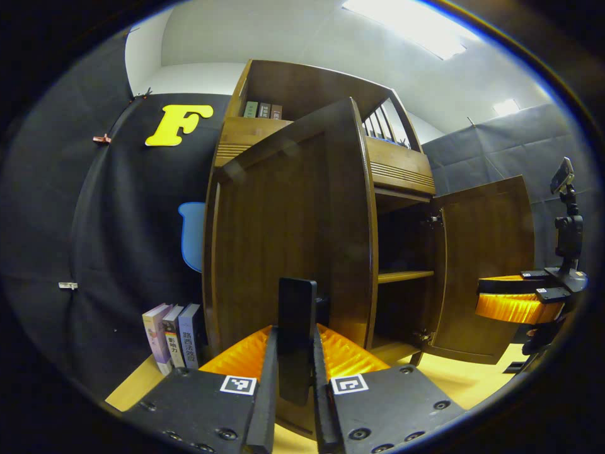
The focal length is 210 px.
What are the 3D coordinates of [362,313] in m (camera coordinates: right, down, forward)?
(0.047, 0.075, 0.138)

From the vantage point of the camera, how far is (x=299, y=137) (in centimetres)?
19.7

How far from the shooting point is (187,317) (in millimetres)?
385

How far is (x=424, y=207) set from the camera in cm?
50.7

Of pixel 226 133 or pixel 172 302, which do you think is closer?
pixel 226 133

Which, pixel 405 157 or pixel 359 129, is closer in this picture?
pixel 359 129

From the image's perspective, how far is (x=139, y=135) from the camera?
60.0 centimetres

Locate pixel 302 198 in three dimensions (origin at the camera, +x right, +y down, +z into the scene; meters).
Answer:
(0.000, -0.031, 0.190)

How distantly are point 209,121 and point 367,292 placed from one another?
1.027 metres

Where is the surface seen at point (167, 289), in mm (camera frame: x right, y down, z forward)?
(-507, 270, 606)

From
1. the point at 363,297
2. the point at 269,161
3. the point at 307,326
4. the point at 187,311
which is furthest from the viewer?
the point at 187,311

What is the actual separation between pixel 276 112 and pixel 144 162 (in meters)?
0.597

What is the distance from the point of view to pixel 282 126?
39.3 cm

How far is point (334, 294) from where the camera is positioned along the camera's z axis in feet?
0.507

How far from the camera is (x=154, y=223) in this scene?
2.034ft

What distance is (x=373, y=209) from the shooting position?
0.146 metres

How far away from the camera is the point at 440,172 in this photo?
112.1 cm

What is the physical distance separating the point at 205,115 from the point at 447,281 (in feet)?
3.955

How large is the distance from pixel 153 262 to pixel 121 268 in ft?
0.494

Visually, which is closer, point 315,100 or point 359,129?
point 359,129

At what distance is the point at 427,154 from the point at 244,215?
1.542 meters

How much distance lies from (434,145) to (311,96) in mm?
1063

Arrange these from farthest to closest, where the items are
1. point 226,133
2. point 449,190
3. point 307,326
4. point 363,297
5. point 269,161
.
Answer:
point 449,190, point 226,133, point 269,161, point 363,297, point 307,326
